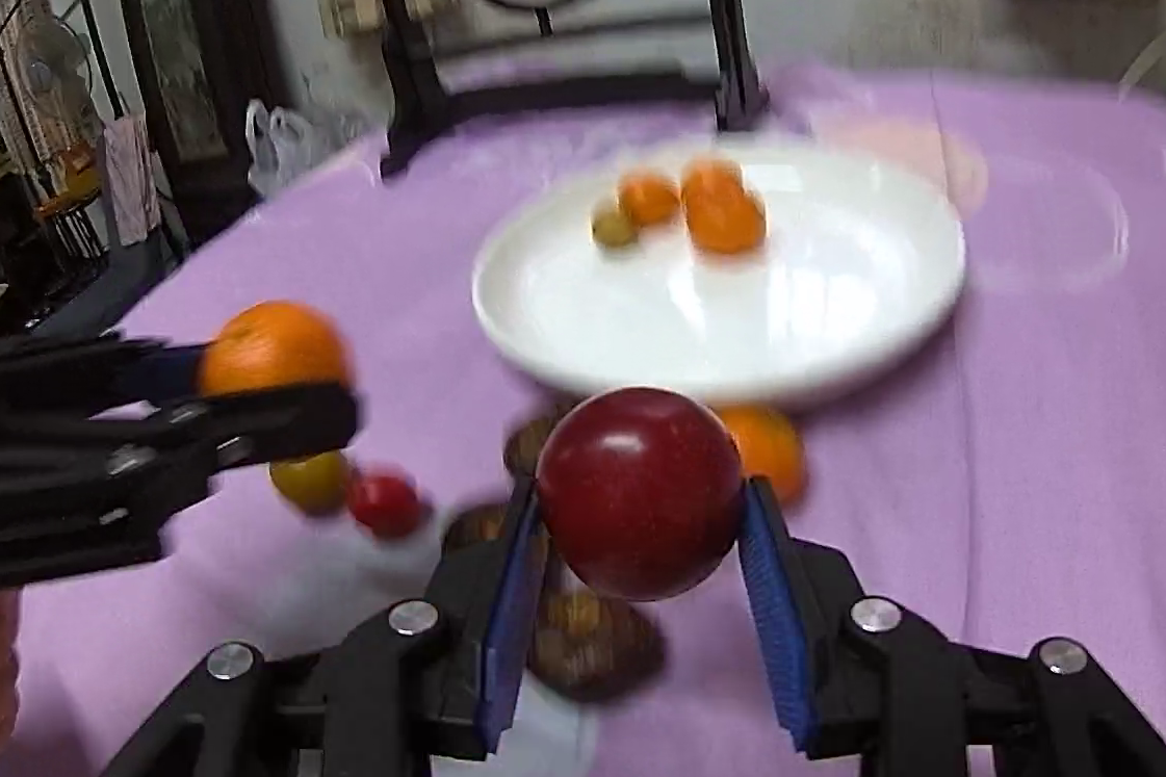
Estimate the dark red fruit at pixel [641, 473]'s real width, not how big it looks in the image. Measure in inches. 1.4 inches
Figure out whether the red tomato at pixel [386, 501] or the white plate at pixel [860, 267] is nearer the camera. the red tomato
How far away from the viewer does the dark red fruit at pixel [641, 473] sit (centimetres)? 10.2 centimetres
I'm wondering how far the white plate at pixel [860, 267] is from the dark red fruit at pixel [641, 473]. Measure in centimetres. 26.2 centimetres
